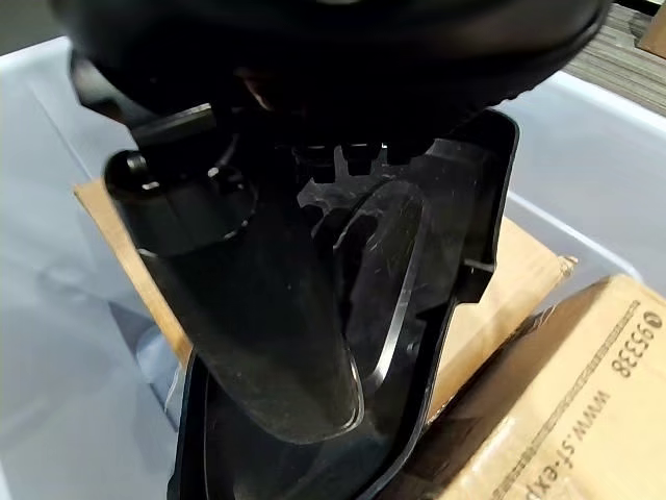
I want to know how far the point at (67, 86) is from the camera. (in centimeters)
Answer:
The camera is 24.9 cm from the point at (67, 86).
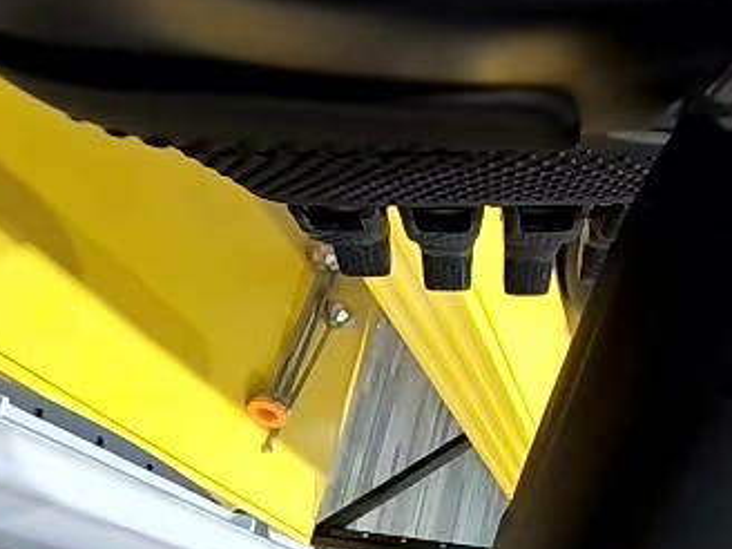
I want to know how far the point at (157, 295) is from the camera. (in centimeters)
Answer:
The camera is 65.7 cm from the point at (157, 295).
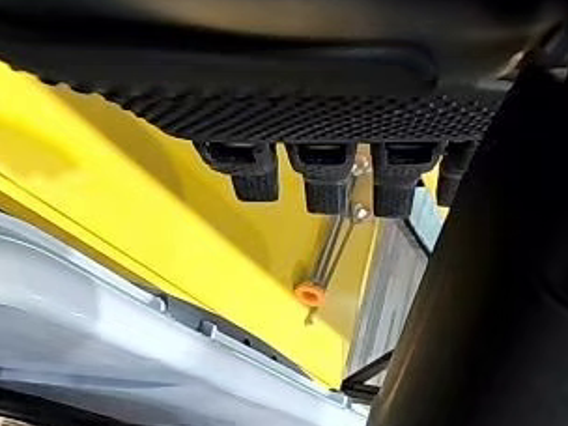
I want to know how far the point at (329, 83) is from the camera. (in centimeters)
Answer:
The camera is 6.6 cm from the point at (329, 83).
